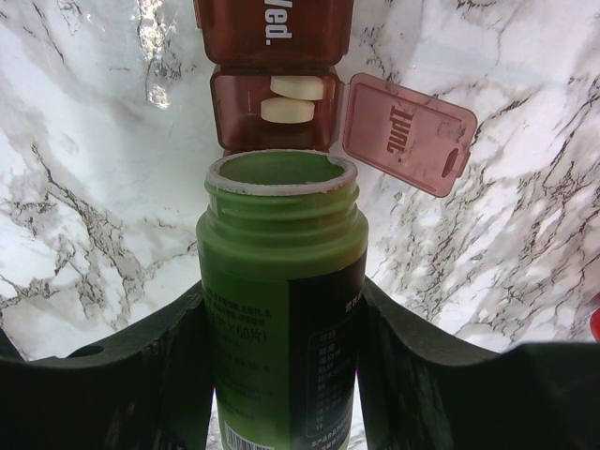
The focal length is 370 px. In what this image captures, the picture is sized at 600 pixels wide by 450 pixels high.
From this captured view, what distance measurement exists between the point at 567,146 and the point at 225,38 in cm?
14.5

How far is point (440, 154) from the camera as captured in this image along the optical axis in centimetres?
10.0

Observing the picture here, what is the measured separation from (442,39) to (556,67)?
4.5 cm

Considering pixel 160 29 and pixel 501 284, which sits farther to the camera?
pixel 501 284

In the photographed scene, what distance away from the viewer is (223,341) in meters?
0.101

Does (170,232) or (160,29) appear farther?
(170,232)

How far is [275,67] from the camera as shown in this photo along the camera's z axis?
0.105 meters

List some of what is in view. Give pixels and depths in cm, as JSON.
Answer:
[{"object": "green bottle", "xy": [281, 281], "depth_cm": 8.6}, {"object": "pill organizer", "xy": [272, 56], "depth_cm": 10.2}]

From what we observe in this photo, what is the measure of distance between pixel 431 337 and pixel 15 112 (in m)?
0.158

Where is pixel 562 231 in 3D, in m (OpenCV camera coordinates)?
(0.136, 0.002, 0.191)

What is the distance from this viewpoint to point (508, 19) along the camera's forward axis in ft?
0.389

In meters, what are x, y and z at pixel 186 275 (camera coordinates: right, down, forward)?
(-0.064, 0.027, 0.203)

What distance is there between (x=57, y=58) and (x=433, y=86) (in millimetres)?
130

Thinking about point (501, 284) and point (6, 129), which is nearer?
point (6, 129)

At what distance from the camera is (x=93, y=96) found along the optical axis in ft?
0.428

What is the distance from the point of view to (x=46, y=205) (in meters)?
0.165

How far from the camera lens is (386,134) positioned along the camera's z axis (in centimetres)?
10.9

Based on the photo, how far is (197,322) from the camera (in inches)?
3.81
